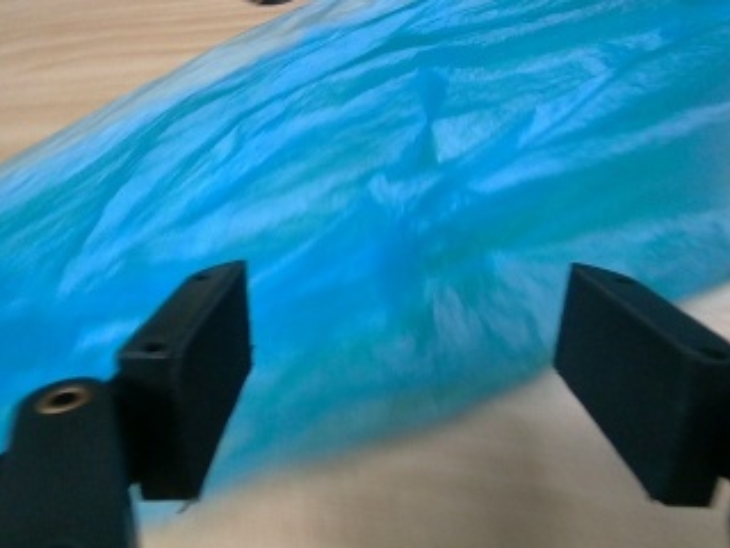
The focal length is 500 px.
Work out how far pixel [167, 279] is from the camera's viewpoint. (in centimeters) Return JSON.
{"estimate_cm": 17.7}

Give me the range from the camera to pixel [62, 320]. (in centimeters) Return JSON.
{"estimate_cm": 17.7}

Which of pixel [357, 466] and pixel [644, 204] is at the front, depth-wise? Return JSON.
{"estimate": "pixel [357, 466]"}

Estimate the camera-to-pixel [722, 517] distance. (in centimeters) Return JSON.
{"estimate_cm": 10.1}

